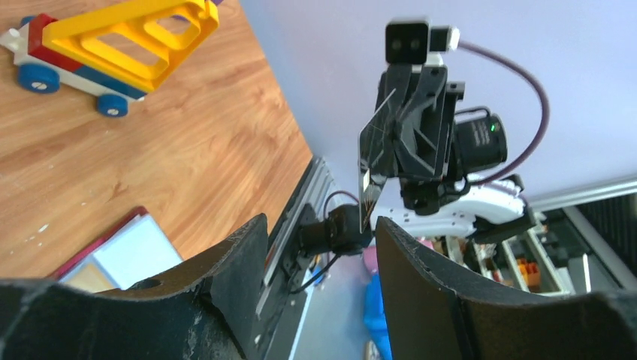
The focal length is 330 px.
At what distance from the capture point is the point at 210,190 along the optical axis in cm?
45.4

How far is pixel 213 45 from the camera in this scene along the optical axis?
0.556 meters

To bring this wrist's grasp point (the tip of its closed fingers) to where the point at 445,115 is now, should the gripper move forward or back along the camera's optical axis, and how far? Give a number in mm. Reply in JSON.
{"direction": "forward", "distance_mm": 147}

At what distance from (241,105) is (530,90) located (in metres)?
0.612

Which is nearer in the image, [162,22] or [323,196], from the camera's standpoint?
[162,22]

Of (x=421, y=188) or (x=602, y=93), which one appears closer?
(x=421, y=188)

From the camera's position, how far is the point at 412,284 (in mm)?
88

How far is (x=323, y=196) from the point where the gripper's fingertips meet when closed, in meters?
0.676

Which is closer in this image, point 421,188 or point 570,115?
point 421,188

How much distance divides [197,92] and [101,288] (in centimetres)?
30.6

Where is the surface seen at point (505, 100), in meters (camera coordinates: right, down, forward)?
(0.404, -0.184, 0.720)

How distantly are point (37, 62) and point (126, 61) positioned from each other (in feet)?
0.211

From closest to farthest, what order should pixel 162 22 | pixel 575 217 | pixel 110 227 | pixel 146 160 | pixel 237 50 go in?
pixel 110 227 → pixel 146 160 → pixel 162 22 → pixel 237 50 → pixel 575 217

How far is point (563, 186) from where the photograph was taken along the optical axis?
796mm

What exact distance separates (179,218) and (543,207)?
33.43 inches

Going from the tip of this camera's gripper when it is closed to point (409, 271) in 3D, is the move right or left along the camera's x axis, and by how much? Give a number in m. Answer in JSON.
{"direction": "right", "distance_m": 0.025}

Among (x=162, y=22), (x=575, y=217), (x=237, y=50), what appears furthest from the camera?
(x=575, y=217)

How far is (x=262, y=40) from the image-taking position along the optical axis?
0.755 metres

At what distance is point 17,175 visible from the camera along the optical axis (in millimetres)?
254

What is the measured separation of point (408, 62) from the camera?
32.0 cm

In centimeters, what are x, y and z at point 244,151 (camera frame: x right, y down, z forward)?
(-13.7, -5.4, 55.5)

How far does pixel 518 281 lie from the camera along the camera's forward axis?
14.027 feet

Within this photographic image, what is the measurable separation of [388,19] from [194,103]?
45.5 cm

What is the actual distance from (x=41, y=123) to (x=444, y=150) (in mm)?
350

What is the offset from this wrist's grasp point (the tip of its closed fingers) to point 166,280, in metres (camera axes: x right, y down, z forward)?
(-0.035, 0.005, -0.075)

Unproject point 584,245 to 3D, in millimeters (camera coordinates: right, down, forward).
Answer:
(3315, 799, 4097)

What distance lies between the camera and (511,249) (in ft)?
15.088
